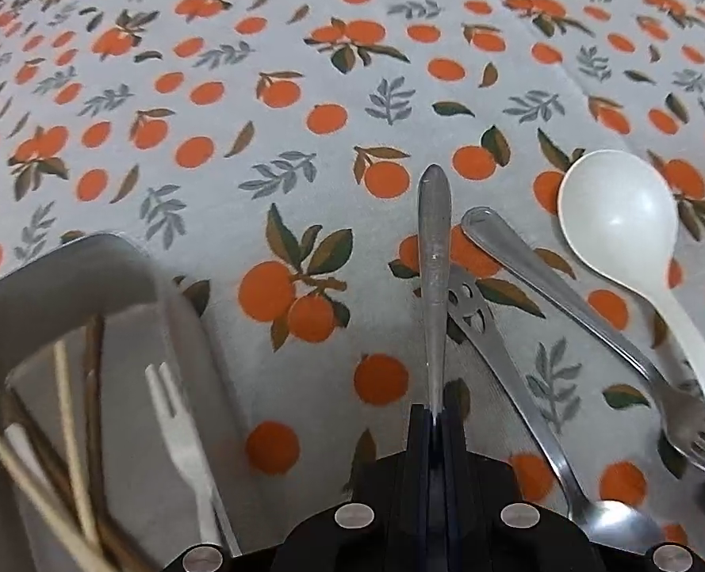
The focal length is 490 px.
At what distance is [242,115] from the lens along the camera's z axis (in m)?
0.247

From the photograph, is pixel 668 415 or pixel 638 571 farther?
pixel 668 415

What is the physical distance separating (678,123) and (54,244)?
1.184 ft

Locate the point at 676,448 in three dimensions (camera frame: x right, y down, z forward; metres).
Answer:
(0.131, 0.068, 0.160)

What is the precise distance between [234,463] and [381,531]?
0.289ft

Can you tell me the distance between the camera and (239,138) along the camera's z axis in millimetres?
239

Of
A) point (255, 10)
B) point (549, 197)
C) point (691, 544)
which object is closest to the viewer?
point (691, 544)

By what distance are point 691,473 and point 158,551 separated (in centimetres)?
21.7

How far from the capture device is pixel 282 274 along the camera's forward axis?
0.205 metres

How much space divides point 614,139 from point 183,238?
227mm

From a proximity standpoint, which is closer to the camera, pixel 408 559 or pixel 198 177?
pixel 408 559

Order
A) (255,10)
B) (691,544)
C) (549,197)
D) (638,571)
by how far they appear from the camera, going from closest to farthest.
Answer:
(638,571) → (691,544) → (549,197) → (255,10)

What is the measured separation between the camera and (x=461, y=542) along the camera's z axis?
7.5 centimetres

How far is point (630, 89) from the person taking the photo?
0.249 metres

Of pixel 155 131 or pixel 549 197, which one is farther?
pixel 155 131

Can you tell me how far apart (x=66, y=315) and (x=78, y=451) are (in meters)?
0.057

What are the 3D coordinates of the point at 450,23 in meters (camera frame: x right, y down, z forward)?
(0.056, -0.169, 0.275)

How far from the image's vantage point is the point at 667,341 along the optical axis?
181 millimetres

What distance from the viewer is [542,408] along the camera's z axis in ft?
0.570

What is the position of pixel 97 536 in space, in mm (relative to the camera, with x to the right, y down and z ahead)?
(-100, 91, 148)

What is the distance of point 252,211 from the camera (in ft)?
0.718

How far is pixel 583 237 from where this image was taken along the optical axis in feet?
0.633

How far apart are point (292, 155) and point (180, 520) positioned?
170 millimetres
